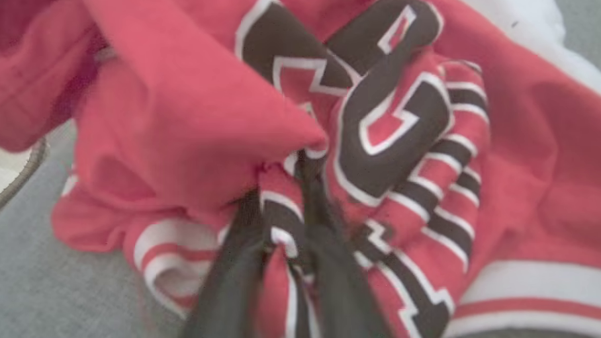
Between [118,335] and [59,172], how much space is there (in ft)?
0.218

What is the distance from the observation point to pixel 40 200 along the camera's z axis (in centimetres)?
11.0

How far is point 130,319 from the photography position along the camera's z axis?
0.092 metres

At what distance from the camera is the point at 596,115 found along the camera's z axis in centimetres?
8.4

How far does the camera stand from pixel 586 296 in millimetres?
85

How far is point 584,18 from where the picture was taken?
0.167m

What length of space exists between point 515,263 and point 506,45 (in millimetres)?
66

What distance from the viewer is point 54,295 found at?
9.5 cm

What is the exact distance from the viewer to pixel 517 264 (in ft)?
0.297

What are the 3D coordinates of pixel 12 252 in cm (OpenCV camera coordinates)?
(-9.7, 2.8, 10.2)

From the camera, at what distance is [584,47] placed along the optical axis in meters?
0.154

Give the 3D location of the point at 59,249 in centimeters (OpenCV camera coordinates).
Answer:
(-7.9, 2.7, 10.1)

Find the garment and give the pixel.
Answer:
(177, 106)

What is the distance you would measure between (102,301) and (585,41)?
9.16 inches

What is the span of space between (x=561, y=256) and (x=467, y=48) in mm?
68
